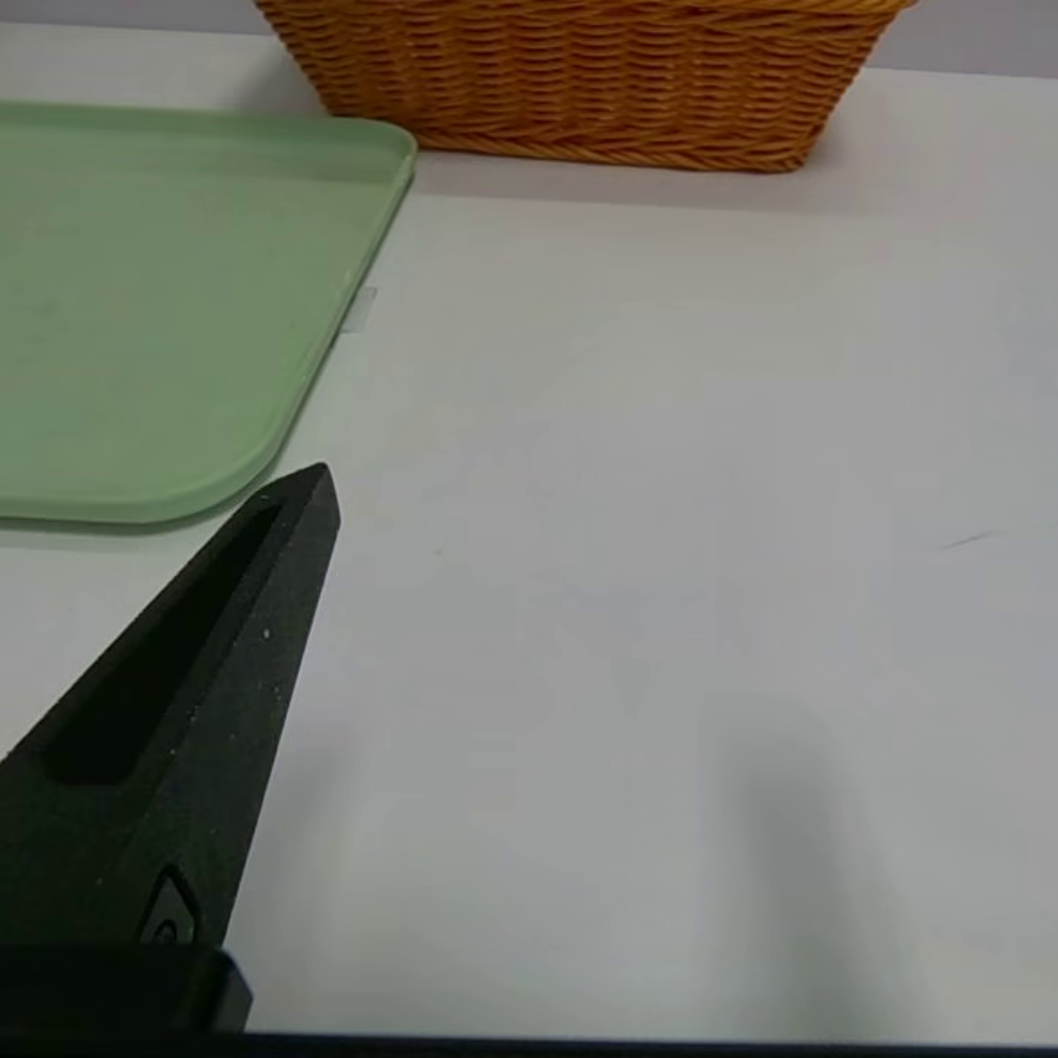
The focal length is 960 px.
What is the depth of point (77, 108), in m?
0.429
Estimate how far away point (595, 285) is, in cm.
34.9
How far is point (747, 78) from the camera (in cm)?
40.3
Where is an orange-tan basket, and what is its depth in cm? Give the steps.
Location: (632, 83)
Edges: (315, 85), (848, 85)
Apparent size = 848 − 315 = 533 px
Physical size ≈ 23.5 cm
Depth = focal length × physical size / apparent size = 960 × 23.5 / 533 = 42.3 cm
